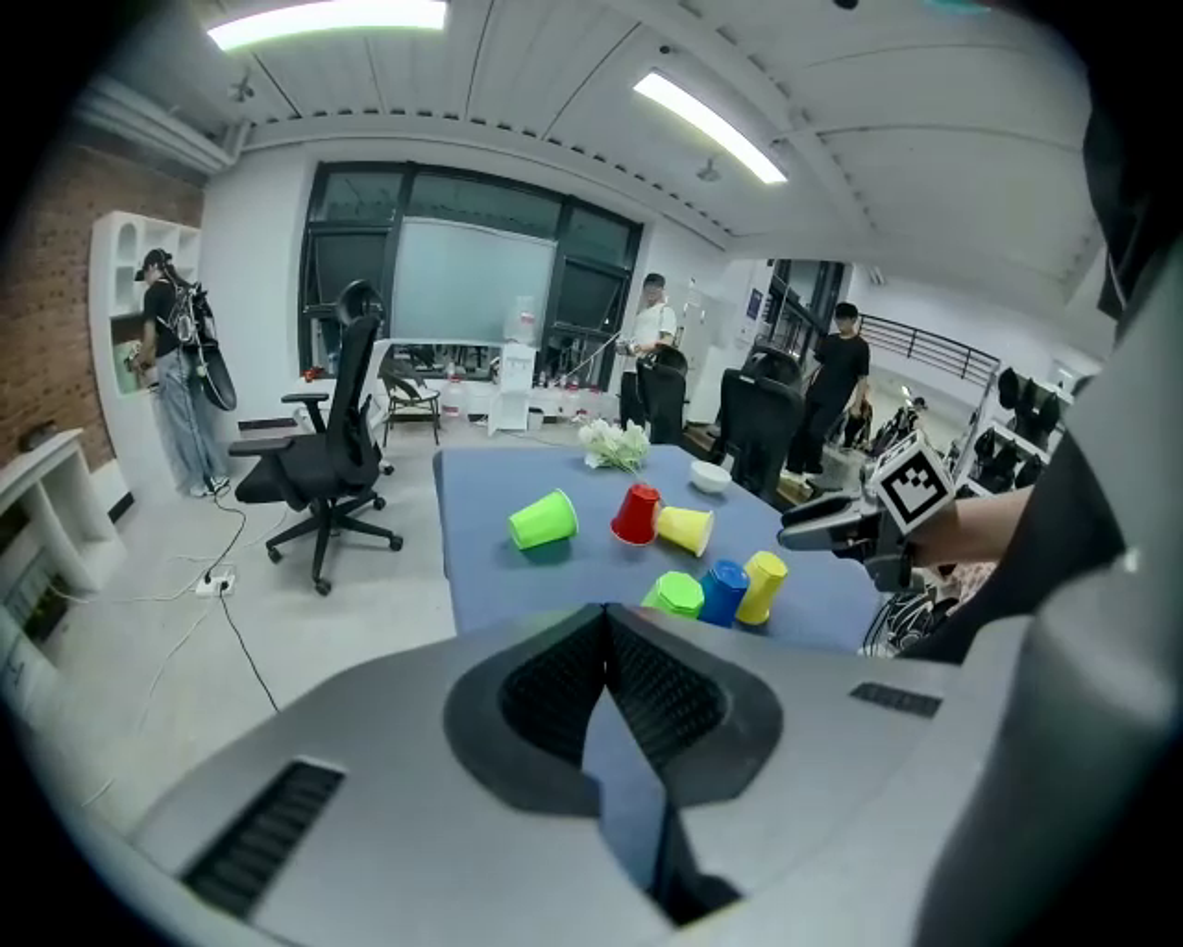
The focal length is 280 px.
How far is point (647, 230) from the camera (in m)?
2.711
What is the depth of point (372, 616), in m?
0.826
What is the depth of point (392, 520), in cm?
129.0
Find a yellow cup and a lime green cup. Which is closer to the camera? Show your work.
Yellow cup: pixel (688, 528), depth ≈ 40.8 cm
Lime green cup: pixel (548, 520), depth ≈ 35.8 cm
Compare the depths: 35.8 < 40.8
Closer: lime green cup
